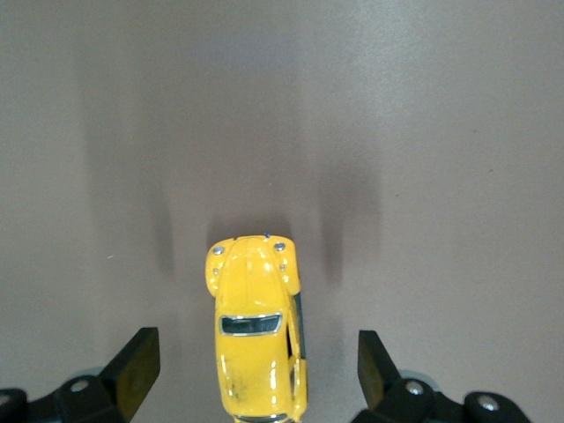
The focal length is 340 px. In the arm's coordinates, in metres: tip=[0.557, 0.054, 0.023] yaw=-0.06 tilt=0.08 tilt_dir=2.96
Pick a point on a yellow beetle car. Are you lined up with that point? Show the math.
Yellow beetle car: at (251, 270)
Spot straight below the gripper: (261, 337)
Error right in the image ≈ -0.006 m
Error up in the image ≈ 0.030 m
Image right, in the arm's axes = (cos(yaw), sin(yaw)) = (cos(-0.06), sin(-0.06)) = (0.998, -0.060)
Image up, in the arm's axes = (-sin(yaw), cos(yaw)) = (0.060, 0.998)
Move = error right × image right + error up × image up = -0.006 × (0.998, -0.060) + 0.030 × (0.060, 0.998) = (-0.004, 0.030) m
New position = tip + move = (0.557, 0.054) + (-0.004, 0.030) = (0.553, 0.084) m
Length of the move = √((-0.004)² + 0.030²) = 0.030 m
Lined up (within 0.02 m)? 0.030 ≥ 0.02, so no
